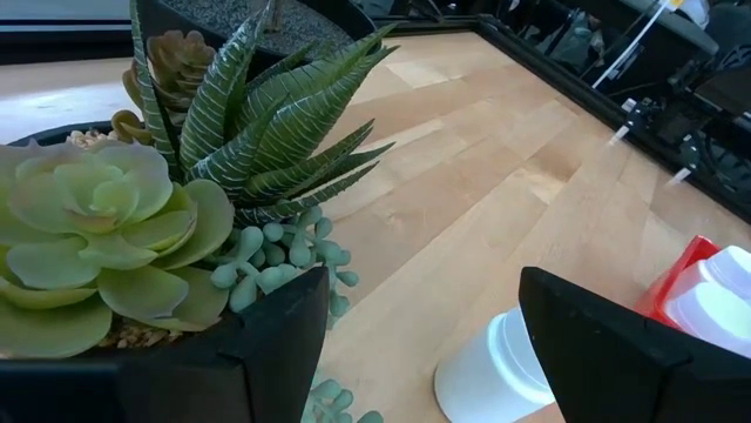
From the end effector fingertips to the succulent pot near [106, 223] it is 8.4 cm.
